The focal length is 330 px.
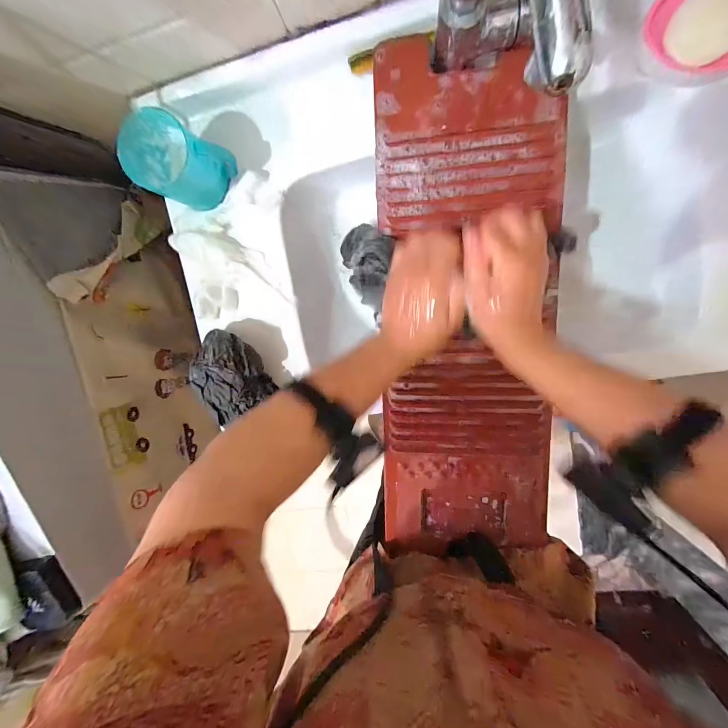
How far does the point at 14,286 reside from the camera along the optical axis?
358 mm

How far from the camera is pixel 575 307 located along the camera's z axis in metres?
0.481

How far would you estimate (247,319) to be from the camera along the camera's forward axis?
1.520ft

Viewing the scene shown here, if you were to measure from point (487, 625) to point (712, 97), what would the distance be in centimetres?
55.2

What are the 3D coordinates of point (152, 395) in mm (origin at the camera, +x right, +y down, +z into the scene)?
(-325, 48, 502)

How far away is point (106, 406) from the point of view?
17.07 inches

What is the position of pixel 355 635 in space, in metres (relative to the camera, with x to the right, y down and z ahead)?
(-0.006, 0.178, 0.215)

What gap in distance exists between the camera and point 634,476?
261 millimetres

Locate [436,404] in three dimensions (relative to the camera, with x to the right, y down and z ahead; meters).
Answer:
(0.090, 0.050, 0.410)

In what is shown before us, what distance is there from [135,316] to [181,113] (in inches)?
11.06

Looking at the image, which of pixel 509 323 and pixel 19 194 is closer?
pixel 509 323

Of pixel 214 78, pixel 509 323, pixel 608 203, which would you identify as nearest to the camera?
pixel 509 323

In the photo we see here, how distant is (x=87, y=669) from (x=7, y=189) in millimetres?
476

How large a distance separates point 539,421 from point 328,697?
12.94 inches

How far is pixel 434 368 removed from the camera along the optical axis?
402mm

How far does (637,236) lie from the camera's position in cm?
41.9

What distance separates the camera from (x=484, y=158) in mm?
357

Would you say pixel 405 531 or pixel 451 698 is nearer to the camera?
pixel 451 698

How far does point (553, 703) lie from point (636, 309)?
43.3 centimetres

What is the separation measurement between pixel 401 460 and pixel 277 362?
0.219 metres

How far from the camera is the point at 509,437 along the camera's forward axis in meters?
0.397

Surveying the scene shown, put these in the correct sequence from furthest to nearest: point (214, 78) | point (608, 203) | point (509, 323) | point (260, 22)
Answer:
point (608, 203)
point (214, 78)
point (260, 22)
point (509, 323)

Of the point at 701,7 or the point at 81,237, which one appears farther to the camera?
the point at 81,237
